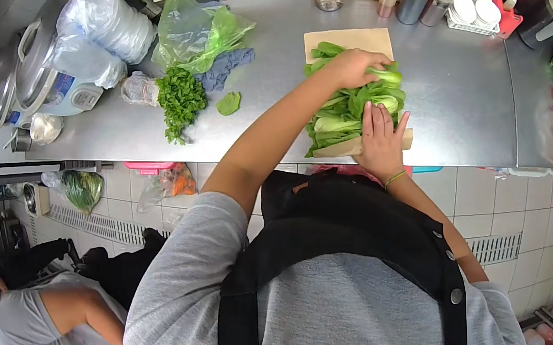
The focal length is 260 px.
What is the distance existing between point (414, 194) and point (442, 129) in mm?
215

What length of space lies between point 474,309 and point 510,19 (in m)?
0.69

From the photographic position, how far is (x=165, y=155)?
667 millimetres

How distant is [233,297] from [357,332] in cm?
9.7

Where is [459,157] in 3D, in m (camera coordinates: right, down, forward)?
(0.427, -0.033, 0.493)

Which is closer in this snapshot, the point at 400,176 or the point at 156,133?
the point at 400,176

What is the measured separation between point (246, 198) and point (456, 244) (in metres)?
0.34

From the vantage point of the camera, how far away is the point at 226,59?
58.0 centimetres

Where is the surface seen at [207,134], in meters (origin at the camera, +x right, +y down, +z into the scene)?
(-0.174, -0.094, 0.629)

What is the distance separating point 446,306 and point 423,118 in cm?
46.4

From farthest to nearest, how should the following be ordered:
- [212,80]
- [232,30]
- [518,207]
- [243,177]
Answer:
[518,207] > [212,80] > [232,30] > [243,177]

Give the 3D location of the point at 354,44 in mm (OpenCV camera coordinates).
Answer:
(176, -300, 527)

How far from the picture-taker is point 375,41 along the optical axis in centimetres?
51.7

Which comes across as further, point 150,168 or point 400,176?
point 150,168

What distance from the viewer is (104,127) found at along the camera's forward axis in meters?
0.71

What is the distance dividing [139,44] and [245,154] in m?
0.53

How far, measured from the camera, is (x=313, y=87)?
0.39 m

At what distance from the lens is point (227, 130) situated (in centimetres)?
61.1

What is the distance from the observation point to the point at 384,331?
0.15 meters

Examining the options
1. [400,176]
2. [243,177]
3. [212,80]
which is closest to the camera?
[243,177]

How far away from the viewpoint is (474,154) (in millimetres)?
484

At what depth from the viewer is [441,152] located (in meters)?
0.50

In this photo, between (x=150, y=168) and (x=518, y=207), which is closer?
(x=150, y=168)
